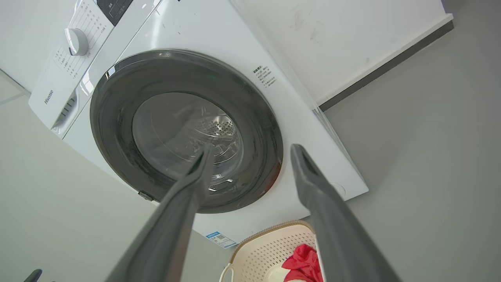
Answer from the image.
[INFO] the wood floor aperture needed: Not in this picture
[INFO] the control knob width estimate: 37 mm
